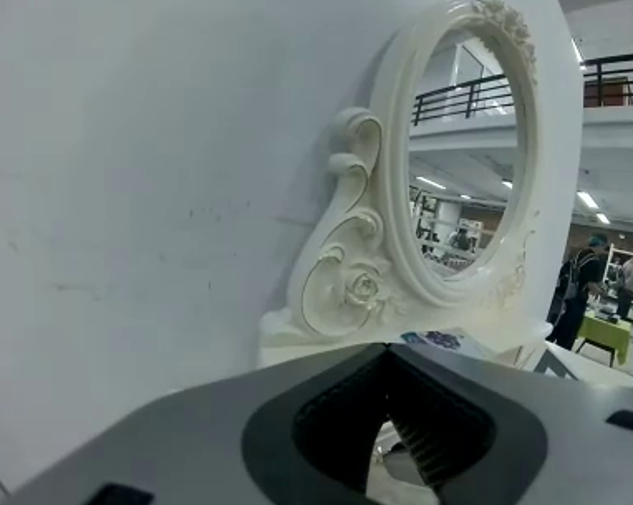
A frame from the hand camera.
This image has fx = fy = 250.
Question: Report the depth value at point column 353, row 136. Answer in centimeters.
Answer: It's roughly 29.0 cm from the lens.

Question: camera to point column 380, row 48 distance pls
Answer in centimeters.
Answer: Roughly 31.2 cm.

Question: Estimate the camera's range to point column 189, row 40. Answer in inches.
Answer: Looks like 9.8 in.

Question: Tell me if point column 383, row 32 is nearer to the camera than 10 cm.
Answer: No

